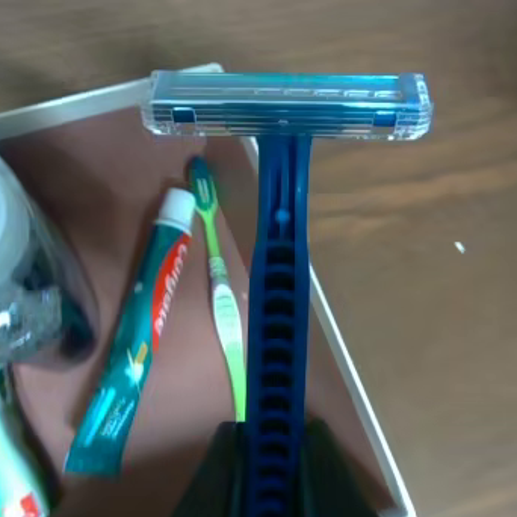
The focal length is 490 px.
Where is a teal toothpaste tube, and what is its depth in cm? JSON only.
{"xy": [95, 452], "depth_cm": 22.2}
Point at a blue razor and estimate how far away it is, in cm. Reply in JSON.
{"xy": [283, 108], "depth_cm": 7.9}
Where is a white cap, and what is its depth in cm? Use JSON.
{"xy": [176, 213], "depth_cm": 25.5}
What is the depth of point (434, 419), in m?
0.28
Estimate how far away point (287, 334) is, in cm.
8.1
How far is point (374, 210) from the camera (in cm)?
29.8
